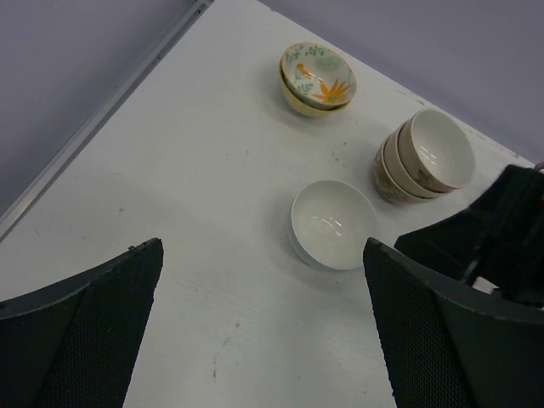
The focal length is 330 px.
How long would a straight line from the point at x=269, y=320 to the point at x=245, y=279 be, in inches? Number only.
2.2

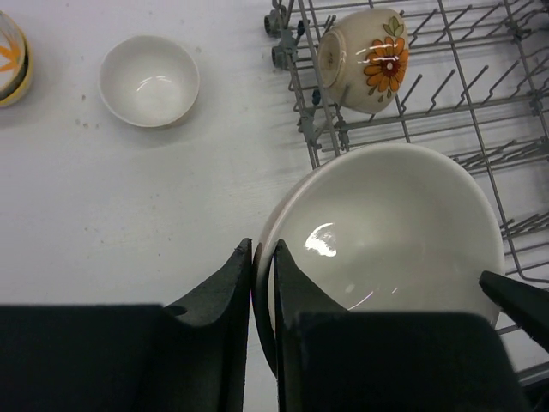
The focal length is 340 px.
How long would a straight line from the point at x=99, y=82 to the point at x=491, y=64 be, in inches? Number only.
21.7

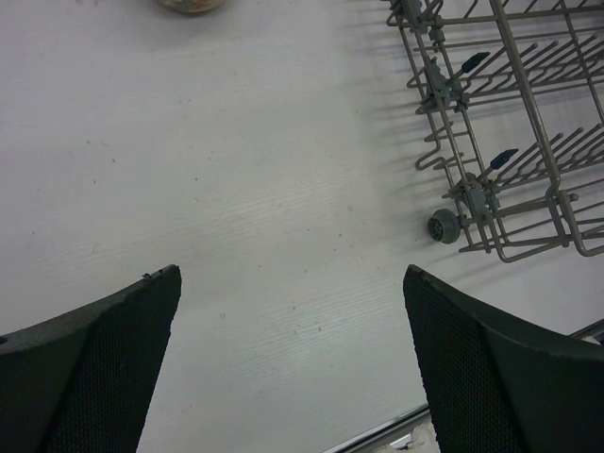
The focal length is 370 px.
How long would a straight line from the point at x=24, y=432 to the point at x=4, y=278 be, in inches? Number only.
11.0

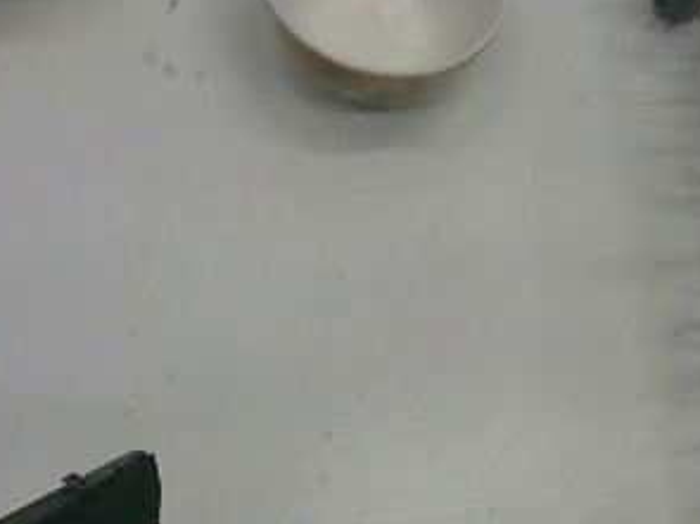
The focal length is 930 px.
How long would a straight line from the point at x=592, y=114 to the point at x=416, y=29 be, in inches? Number only.
4.0

